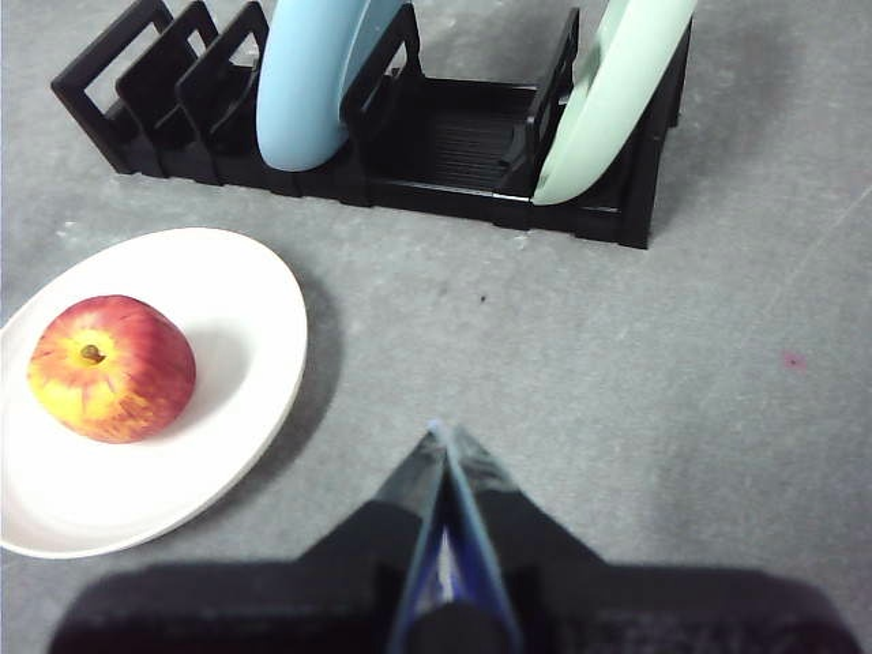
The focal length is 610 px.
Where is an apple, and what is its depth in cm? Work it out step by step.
Position in the image: (111, 368)
Opposite edges: (58, 315), (167, 424)
Span in the image = sqrt((167 - 58)^2 + (424 - 315)^2) = 154 px
Real span ≈ 7.3 cm
Depth = focal length * real span / span in the image = 610 * 7.3 / 154 = 28.9 cm
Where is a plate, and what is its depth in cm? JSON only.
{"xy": [83, 496], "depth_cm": 31.3}
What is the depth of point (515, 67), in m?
0.47
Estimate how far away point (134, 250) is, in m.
0.39
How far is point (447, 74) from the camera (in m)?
0.48
